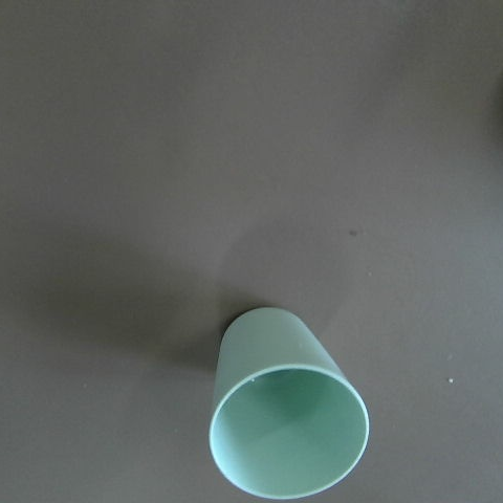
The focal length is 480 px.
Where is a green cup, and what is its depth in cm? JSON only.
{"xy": [285, 420], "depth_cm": 27.3}
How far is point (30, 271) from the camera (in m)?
0.281
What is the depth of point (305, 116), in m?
0.264
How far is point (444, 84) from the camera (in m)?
0.264
